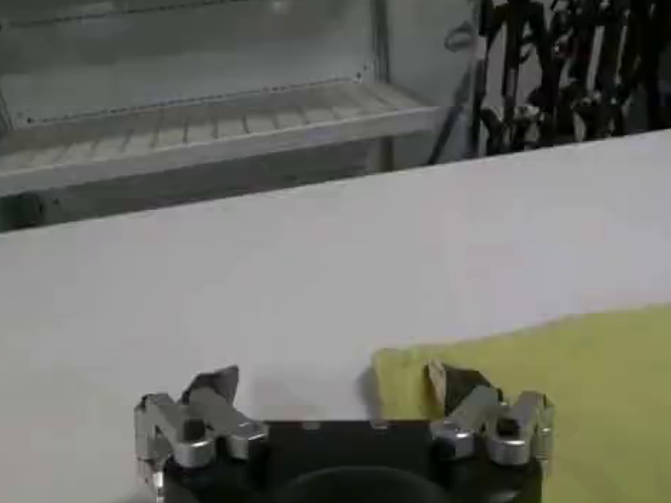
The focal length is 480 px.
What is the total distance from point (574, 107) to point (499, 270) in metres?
0.975

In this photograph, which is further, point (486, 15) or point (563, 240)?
point (486, 15)

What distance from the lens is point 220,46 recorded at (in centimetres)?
109.3

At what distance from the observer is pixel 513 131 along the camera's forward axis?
1.057 meters

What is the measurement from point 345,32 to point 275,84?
0.207 meters

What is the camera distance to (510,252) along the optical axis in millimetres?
324

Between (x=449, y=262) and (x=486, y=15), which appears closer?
(x=449, y=262)

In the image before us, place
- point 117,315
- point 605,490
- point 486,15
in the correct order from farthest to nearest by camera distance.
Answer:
point 486,15, point 117,315, point 605,490

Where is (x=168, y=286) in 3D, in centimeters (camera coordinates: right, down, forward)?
(-11.2, 2.4, 31.2)

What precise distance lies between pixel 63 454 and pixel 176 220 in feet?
0.795

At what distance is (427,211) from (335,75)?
35.23 inches

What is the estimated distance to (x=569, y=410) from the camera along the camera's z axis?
0.666ft

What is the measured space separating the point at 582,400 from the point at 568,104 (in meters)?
1.068

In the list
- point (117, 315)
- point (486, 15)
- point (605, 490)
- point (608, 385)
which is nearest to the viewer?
point (605, 490)

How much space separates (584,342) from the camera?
0.789ft

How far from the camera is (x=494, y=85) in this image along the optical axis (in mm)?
1095

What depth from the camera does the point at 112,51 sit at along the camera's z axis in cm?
104.0

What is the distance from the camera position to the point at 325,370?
23.5 cm

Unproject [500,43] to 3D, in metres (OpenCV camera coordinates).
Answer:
(0.356, -0.450, 1.056)

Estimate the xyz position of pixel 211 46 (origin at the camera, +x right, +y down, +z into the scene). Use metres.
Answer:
(-0.287, -0.473, 1.088)

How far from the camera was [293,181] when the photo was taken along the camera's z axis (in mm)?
1258

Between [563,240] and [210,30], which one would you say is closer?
[563,240]

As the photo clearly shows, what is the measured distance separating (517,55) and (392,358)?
0.958 m
